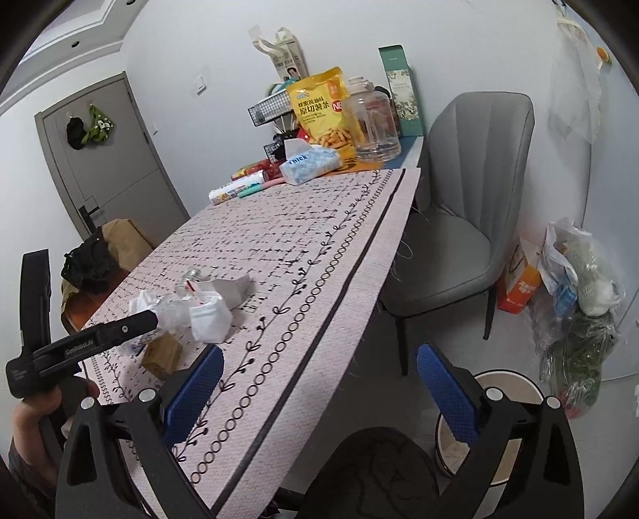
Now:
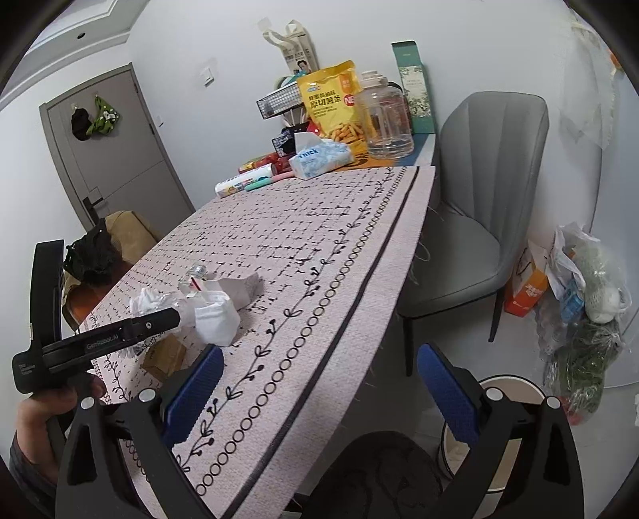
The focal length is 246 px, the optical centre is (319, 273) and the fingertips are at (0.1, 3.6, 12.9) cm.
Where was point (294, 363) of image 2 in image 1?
[281, 356]
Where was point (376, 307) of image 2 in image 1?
[359, 302]
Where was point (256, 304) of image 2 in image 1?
[247, 303]
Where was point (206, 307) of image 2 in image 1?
[199, 306]
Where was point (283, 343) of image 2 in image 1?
[272, 338]
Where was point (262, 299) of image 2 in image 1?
[253, 299]
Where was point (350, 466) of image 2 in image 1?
[345, 461]
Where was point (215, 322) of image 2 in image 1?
[207, 320]
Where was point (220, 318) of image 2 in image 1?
[213, 316]
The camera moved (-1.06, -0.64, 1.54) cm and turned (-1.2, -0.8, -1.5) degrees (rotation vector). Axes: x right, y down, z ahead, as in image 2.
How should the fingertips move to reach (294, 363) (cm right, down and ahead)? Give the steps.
Same point in image 1: (281, 356)
Lens distortion: small
With the camera's turn undone = (281, 356) rotated by (1.2, 0.8, 1.5) degrees = (283, 349)
Disparity in y = 349 - 363 = -14 px
Pixels from centre = 349 - 273 = 76 px
Depth = (focal length × move down - pixels from centre × move ahead) / disparity = (246 × (-0.64) - 76 × 1.54) / (-14) = (-157.44 - 117.04) / (-14) = -274.48 / (-14) = 19.6 cm
Right of the camera ≈ -2.1 cm
Down from the camera ≈ 7.5 cm
Offset = (right, down, depth) - fingertips = (-2.1, 7.5, 19.6) - (0.1, 3.6, 12.9) = (-2.2, 3.9, 6.7) cm
Between the fingers? no
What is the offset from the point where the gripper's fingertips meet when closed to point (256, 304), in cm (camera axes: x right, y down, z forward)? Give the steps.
Same point in image 1: (247, 303)
Lens distortion: small
With the camera's turn undone = (247, 303) rotated by (1.2, 0.8, 1.5) degrees = (250, 296)
Disparity in y = 296 - 304 = -8 px, too small to triangulate
Estimated depth ≈ 25.9 cm
Right of the camera ≈ -6.8 cm
Down from the camera ≈ 3.3 cm
Offset = (right, down, depth) - fingertips = (-6.8, 3.3, 25.9) - (0.1, 3.6, 12.9) = (-6.9, -0.3, 13.0) cm
Between the fingers? no
